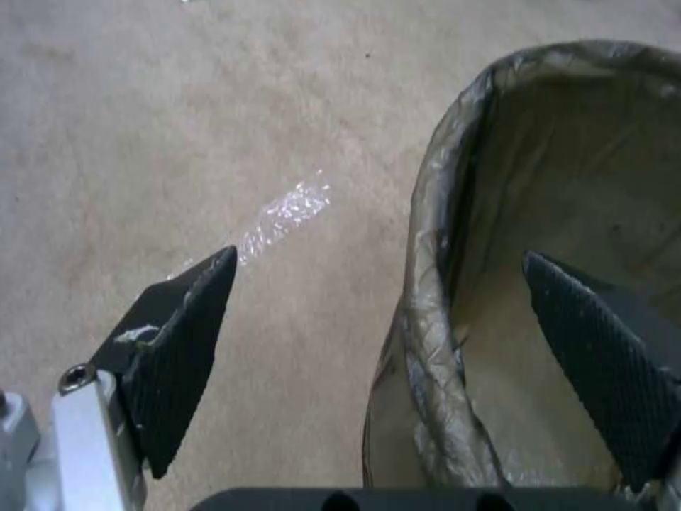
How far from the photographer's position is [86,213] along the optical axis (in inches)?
16.55

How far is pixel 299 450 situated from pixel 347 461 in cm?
4.9

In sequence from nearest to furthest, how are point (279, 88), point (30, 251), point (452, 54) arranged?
1. point (30, 251)
2. point (279, 88)
3. point (452, 54)

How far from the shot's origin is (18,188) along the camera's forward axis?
0.427 metres

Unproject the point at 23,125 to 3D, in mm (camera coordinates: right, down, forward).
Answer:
(-439, -140, 477)

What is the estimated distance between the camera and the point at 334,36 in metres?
0.641

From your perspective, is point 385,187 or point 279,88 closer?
point 385,187

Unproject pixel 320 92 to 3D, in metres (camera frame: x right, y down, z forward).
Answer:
(-0.032, -0.204, 0.565)

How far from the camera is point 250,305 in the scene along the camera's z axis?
386mm

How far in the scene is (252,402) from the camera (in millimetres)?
339

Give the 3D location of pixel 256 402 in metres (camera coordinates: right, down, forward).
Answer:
(-0.082, 0.104, 0.340)

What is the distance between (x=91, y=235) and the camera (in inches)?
16.03

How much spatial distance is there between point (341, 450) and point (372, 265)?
16.4 centimetres

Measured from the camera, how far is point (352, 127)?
0.532m

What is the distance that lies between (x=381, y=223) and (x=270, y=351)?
0.189 metres

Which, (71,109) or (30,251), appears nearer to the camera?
(30,251)

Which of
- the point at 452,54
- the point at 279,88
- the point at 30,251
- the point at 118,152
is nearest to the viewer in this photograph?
the point at 30,251

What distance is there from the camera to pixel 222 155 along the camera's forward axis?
484mm

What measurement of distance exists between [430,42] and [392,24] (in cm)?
8.0

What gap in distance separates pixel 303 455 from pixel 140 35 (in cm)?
59.6

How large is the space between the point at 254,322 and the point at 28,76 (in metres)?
0.484

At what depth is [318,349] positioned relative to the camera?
1.223ft
